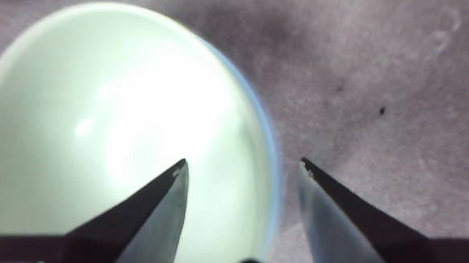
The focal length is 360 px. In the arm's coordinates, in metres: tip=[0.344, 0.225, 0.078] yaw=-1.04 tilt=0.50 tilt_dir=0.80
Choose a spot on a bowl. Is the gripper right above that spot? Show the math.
Bowl: at (106, 93)
Where the gripper would land: (252, 163)
Offset right in the picture ~ -0.082 m
Offset up in the picture ~ 0.034 m
Picture right, in the arm's axes = (cos(yaw), sin(yaw)) = (cos(-1.04), sin(-1.04)) = (0.506, -0.862)
Picture up, in the arm's axes = (-sin(yaw), cos(yaw)) = (0.862, 0.506)
Move = offset right * picture right + offset up * picture up = -0.082 * (0.506, -0.862) + 0.034 * (0.862, 0.506) = (-0.012, 0.088) m
Goal = tip + move = (0.344, 0.225) + (-0.012, 0.088) = (0.332, 0.313) m
Distance to move = sqrt((-0.012)**2 + 0.088**2) = 0.089 m
Lined up (within 0.02 m)? 0.089 >= 0.02, so no
